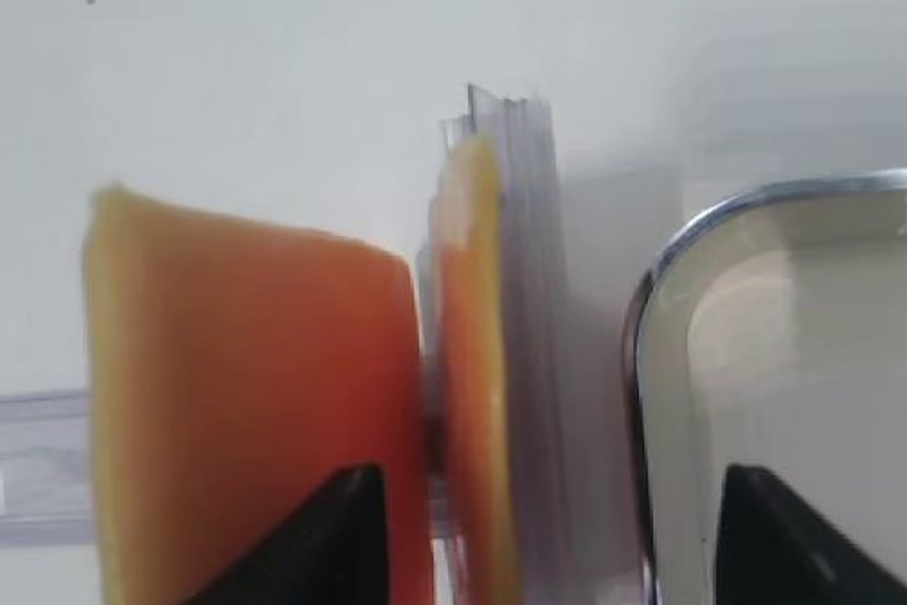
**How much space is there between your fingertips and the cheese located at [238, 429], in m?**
0.042 m

